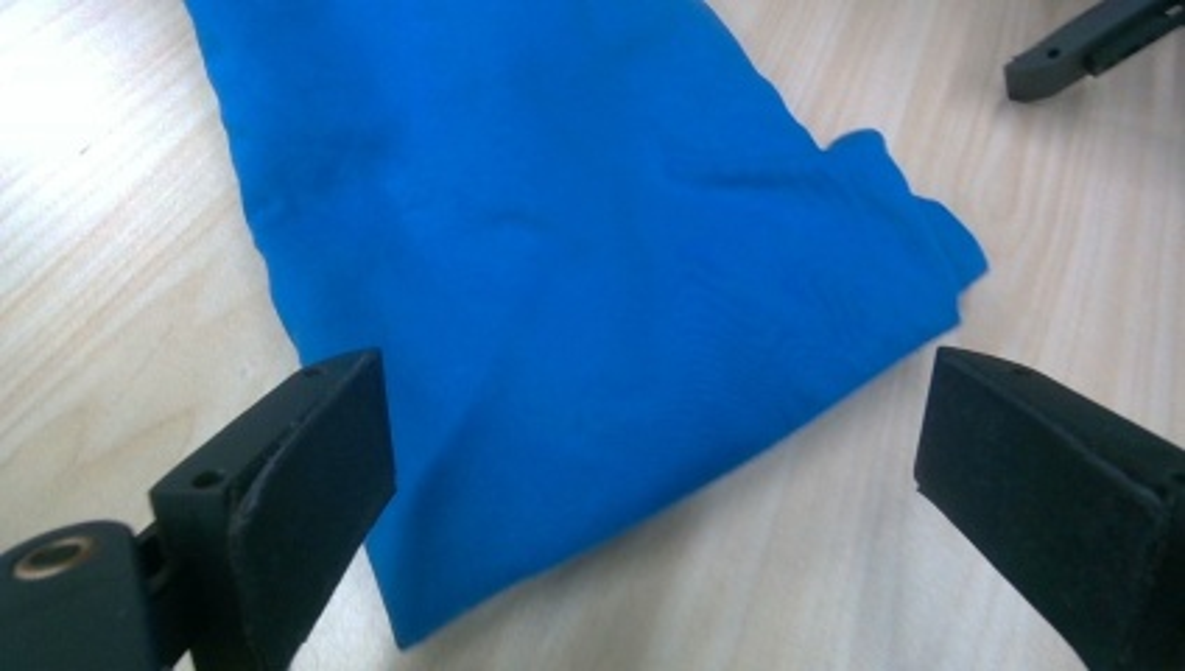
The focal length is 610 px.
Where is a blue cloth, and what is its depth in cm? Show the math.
Pixel: (557, 216)
Edge pixels: (289, 326), (806, 136)
Size in pixels = sqrt((806 - 289)^2 + (326 - 136)^2) = 551 px
Actual size ≈ 15.1 cm
Distance = focal length * actual size / size in pixels = 610 * 15.1 / 551 = 16.7 cm
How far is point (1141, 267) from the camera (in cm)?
17.7
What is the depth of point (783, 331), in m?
0.154
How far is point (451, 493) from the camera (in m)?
0.116
